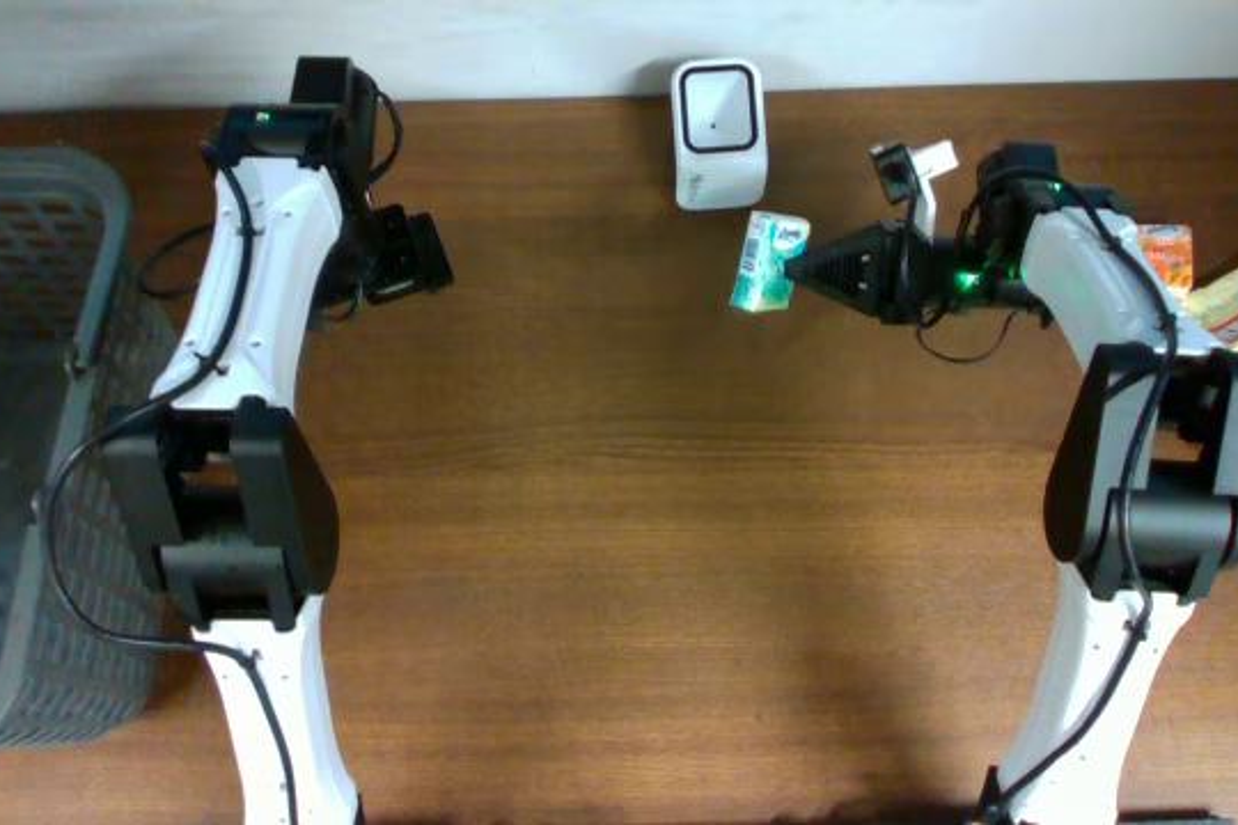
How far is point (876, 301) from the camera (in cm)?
81.7
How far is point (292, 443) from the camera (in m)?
0.535
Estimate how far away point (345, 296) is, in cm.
80.9
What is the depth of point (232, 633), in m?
0.583
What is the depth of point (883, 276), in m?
0.810
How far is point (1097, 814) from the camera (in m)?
0.660
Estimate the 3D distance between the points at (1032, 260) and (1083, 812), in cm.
36.1
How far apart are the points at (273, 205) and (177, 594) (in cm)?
22.6
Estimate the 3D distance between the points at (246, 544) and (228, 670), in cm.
8.9
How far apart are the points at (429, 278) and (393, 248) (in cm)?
3.7
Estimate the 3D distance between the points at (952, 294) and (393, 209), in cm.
44.3
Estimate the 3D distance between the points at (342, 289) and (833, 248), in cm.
38.3
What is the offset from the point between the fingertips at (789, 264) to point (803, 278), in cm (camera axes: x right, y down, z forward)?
1.0, 1.1, -0.3
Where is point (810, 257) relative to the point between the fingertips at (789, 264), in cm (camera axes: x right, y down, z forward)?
1.5, -0.4, -1.0
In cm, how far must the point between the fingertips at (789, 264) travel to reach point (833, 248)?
3.7
